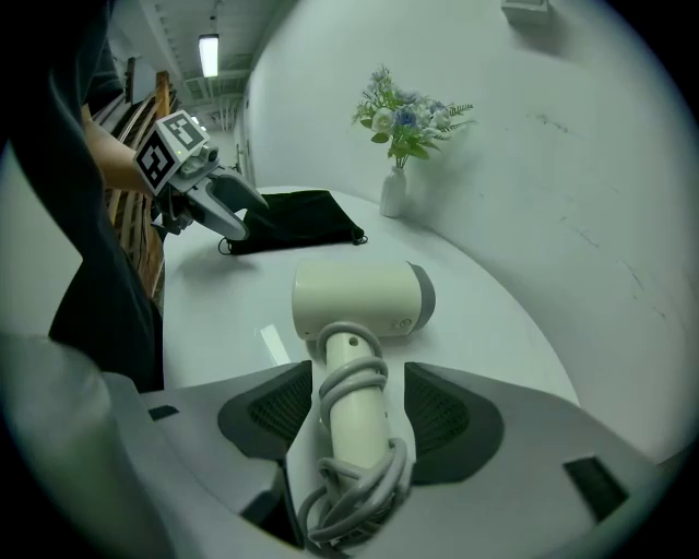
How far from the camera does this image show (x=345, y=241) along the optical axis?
0.311 m

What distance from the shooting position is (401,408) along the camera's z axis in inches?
4.75

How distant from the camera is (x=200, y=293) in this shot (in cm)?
18.3

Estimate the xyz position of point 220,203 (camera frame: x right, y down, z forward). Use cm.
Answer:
(-17.2, -10.1, 17.2)

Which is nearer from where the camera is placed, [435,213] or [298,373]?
[298,373]

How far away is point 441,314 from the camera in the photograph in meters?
0.202

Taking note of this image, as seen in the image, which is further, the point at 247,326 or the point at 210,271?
the point at 210,271

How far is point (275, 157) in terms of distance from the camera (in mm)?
1178

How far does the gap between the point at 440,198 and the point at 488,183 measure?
0.378ft

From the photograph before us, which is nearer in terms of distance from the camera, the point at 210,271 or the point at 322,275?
the point at 322,275

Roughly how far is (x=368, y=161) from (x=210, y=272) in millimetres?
536

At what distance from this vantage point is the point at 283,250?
0.270m

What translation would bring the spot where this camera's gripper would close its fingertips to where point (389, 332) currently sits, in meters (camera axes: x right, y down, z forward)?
(0.039, -0.010, 0.027)

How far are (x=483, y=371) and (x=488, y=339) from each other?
53 mm

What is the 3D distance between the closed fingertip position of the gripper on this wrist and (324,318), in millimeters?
30

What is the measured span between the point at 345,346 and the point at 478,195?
38.6cm

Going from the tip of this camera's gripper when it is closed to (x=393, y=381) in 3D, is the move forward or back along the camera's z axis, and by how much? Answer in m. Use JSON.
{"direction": "forward", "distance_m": 0.033}

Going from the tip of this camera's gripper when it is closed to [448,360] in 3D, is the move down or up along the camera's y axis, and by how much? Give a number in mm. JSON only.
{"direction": "down", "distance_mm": 34}

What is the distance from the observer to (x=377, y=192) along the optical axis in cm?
49.4

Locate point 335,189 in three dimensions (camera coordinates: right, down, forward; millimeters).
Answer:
(-67, -399, 666)

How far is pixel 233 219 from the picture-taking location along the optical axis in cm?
18.1

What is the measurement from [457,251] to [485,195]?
135 millimetres

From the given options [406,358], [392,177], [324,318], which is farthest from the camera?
[392,177]

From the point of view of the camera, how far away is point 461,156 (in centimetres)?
26.4

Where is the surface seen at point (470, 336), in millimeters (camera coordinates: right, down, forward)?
(151, 71, 178)

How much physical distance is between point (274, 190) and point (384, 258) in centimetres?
56.1

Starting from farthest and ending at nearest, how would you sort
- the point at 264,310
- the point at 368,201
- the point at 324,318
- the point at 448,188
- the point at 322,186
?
the point at 322,186
the point at 368,201
the point at 448,188
the point at 264,310
the point at 324,318
